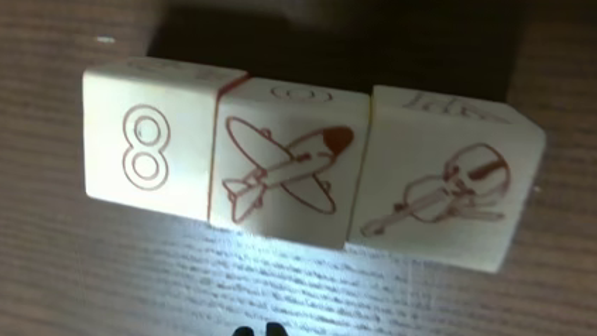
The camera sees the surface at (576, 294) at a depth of 12.5 centimetres.
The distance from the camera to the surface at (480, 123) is 8.7 centimetres.
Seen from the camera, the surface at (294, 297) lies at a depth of 13.8 centimetres.
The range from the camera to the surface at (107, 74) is 9.2 centimetres.
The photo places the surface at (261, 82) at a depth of 11.0 centimetres.
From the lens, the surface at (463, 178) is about 8.9 centimetres away.
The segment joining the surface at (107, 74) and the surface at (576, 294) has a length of 12.8 centimetres.
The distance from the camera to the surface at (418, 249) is 9.5 centimetres.
